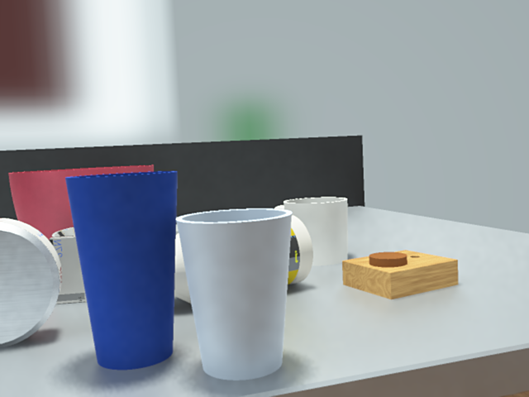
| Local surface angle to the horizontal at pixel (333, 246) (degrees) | 88° |
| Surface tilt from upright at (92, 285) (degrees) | 5° |
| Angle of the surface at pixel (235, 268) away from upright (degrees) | 6° |
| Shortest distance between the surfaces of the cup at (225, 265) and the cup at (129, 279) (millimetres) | 8 millimetres |
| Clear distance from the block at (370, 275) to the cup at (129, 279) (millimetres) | 179 millimetres |
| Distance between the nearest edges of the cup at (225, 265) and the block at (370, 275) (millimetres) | 137 millimetres |
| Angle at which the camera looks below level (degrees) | 5° |
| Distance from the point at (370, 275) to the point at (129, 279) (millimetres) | 220 millimetres |
